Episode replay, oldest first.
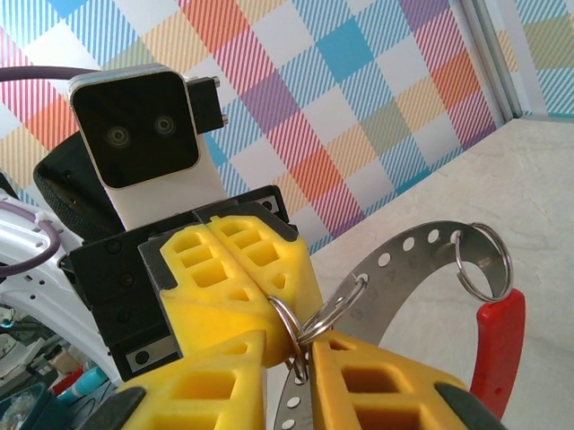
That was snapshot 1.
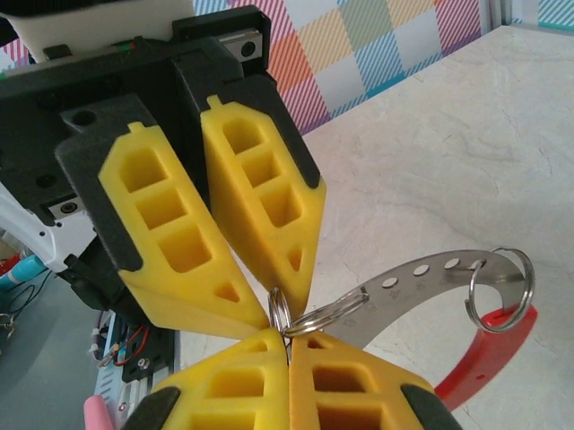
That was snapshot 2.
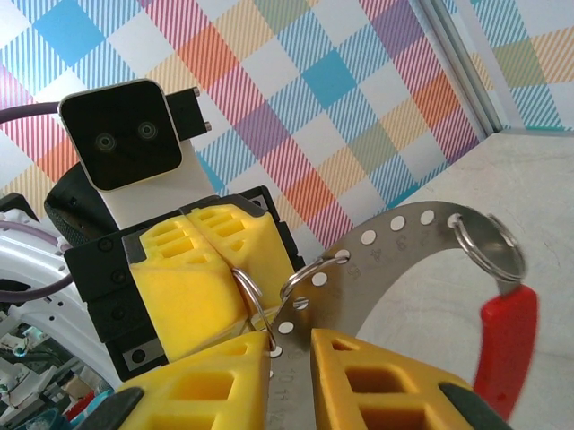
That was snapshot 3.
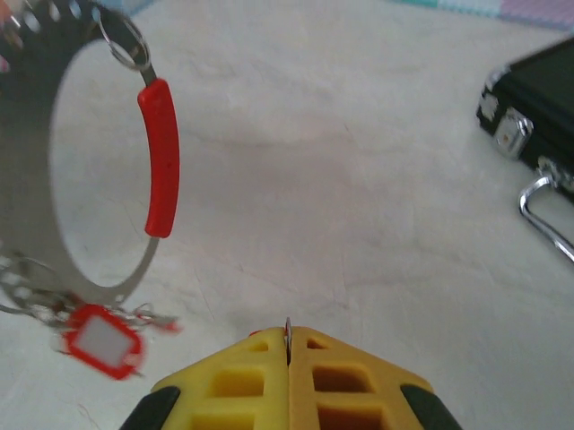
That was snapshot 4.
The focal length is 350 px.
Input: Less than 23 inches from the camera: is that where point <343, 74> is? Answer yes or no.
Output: yes
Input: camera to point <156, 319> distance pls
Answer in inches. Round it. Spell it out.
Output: twelve inches
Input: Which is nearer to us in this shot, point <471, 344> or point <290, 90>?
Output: point <471, 344>
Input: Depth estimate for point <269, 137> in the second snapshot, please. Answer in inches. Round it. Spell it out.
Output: four inches
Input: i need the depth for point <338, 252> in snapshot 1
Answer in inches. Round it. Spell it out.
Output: twenty-seven inches
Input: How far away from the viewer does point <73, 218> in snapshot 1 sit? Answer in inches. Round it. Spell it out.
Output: eight inches
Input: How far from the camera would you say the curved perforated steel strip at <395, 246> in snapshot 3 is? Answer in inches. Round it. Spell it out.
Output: four inches
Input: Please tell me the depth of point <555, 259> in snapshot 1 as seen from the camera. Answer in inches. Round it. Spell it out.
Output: sixteen inches
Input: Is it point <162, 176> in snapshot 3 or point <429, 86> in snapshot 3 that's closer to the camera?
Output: point <162, 176> in snapshot 3
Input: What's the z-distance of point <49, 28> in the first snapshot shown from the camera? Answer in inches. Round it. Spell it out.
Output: twenty-three inches
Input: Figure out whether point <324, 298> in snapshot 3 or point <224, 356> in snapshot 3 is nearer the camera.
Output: point <224, 356> in snapshot 3
